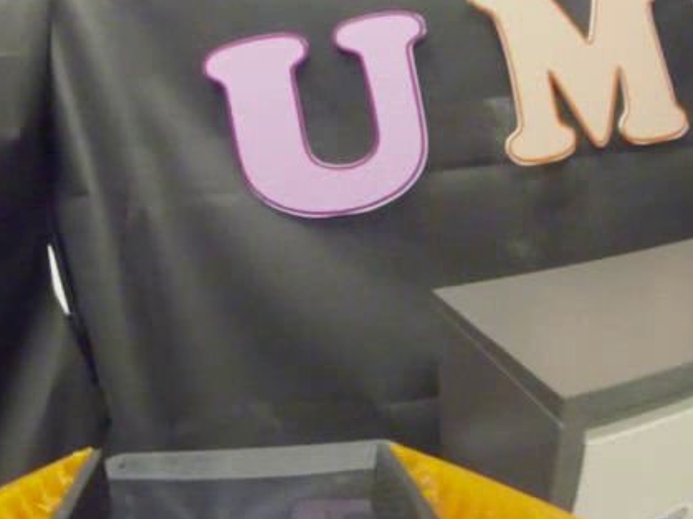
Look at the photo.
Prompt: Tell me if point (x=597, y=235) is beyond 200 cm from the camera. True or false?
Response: false

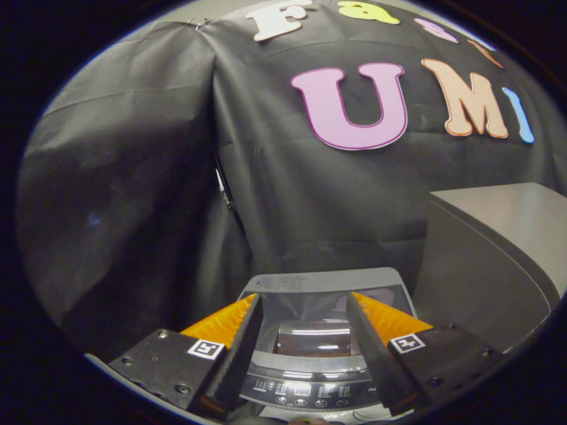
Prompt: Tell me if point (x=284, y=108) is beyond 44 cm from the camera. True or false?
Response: false

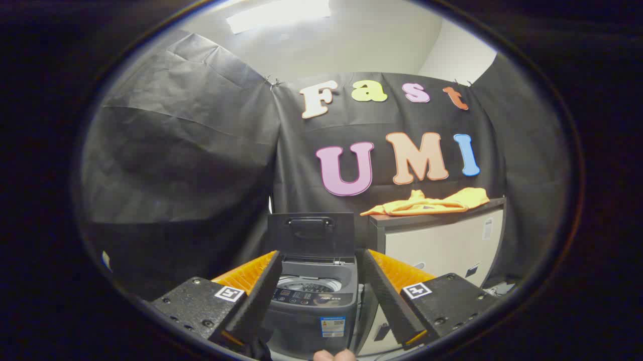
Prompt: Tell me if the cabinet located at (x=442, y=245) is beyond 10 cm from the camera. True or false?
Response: true

